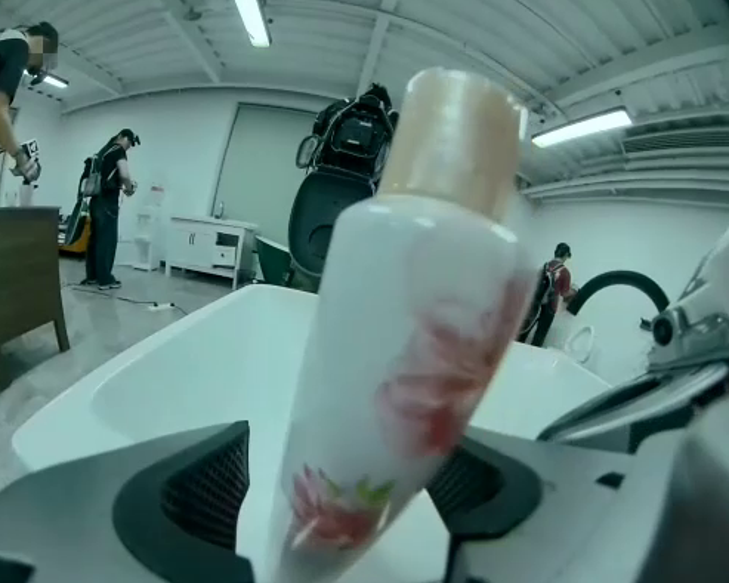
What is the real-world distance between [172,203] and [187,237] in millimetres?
864

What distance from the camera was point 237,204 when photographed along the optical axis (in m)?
2.805

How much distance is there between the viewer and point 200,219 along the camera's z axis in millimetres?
2236

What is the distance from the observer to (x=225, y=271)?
2418mm

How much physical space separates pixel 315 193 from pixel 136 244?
3.174m

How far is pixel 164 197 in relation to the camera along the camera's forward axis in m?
2.314

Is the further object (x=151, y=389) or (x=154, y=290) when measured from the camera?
(x=154, y=290)

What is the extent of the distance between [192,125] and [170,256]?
2.041m

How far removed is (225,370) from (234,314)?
0.139m

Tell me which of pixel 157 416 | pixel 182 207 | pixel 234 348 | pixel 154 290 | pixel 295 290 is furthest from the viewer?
pixel 182 207

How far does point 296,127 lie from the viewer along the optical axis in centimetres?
280.7

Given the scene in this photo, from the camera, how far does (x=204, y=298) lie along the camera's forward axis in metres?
1.980

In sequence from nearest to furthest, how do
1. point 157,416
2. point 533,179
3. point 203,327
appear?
1. point 157,416
2. point 203,327
3. point 533,179

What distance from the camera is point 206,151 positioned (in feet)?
8.175

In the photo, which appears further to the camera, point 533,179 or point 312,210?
point 533,179

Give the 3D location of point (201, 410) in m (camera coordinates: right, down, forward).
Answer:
(-0.266, 0.194, 0.280)

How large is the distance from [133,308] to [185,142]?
2.657m

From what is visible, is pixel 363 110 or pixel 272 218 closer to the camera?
pixel 363 110

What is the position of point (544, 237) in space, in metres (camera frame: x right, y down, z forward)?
(3.082, -0.968, 3.306)

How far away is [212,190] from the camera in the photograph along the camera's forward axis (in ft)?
8.576

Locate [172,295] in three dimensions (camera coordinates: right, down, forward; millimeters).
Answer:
(-1919, -2, 1781)

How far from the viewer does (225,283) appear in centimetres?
264.9

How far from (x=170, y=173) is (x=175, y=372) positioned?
12.366 feet
